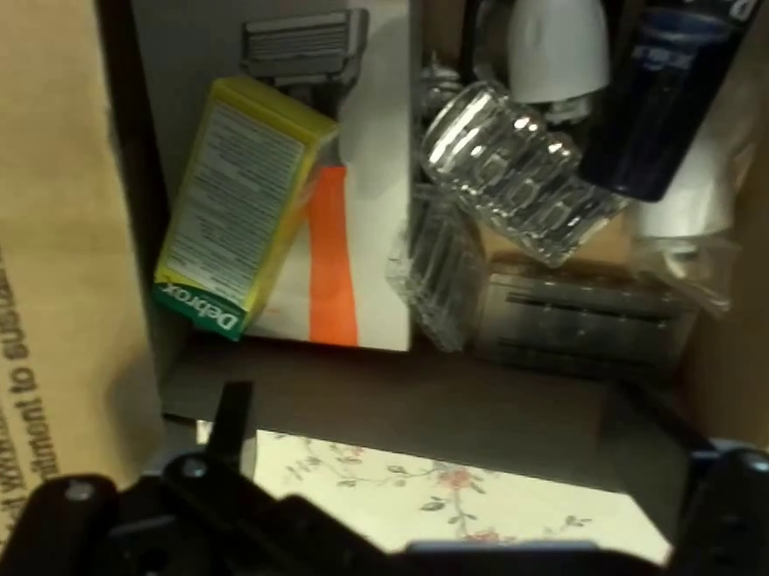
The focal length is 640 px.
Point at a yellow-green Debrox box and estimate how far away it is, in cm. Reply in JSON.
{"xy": [262, 138], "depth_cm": 24.2}
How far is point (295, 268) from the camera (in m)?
0.291
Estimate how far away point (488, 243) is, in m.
0.308
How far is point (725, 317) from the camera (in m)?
0.266
